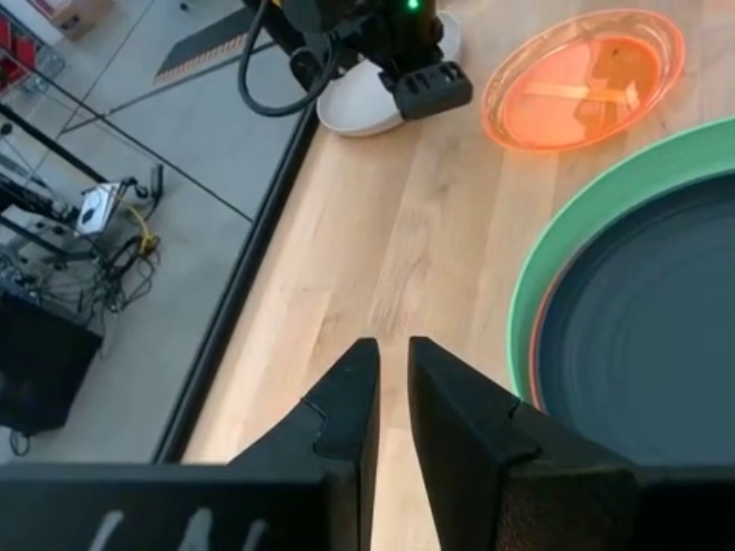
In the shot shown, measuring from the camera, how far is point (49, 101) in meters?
4.676

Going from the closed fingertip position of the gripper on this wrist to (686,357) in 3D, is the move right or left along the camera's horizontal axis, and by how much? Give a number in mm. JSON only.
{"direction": "right", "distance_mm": 155}

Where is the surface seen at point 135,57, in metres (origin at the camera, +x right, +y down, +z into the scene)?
(-2.326, -2.185, 4.843)

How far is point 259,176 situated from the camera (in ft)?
8.066

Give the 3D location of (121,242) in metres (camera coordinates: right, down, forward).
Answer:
(-1.438, -0.193, 2.823)

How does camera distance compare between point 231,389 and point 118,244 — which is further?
point 118,244

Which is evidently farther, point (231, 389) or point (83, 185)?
point (83, 185)

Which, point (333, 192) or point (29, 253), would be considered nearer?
point (333, 192)

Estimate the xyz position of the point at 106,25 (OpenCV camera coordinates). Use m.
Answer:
(-2.998, -2.872, 5.524)

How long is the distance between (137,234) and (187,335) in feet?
3.407

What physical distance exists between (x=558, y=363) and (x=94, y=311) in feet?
9.005

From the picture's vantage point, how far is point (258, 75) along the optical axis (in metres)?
3.133

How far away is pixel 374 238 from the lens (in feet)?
1.550

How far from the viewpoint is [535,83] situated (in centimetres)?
46.9

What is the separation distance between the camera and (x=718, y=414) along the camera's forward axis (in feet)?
0.770

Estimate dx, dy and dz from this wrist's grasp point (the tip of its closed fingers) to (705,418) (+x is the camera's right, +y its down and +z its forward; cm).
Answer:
(15.2, 4.7, 12.6)

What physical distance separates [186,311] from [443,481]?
7.420ft

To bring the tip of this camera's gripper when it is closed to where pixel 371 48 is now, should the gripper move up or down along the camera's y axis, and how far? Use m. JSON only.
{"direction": "up", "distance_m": 0.209}

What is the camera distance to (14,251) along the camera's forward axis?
112.12 inches

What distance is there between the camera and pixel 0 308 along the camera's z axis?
203.1 centimetres

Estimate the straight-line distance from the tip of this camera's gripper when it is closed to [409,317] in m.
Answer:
0.296

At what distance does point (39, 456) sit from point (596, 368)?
2607mm

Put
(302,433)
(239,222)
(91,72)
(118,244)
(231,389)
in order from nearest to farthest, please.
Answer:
(302,433) < (231,389) < (239,222) < (118,244) < (91,72)

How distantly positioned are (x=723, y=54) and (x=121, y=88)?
5.144 meters

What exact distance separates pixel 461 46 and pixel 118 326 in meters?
2.344

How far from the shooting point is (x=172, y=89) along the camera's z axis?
12.609ft

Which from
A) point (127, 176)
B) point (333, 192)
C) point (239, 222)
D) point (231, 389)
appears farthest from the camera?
point (127, 176)
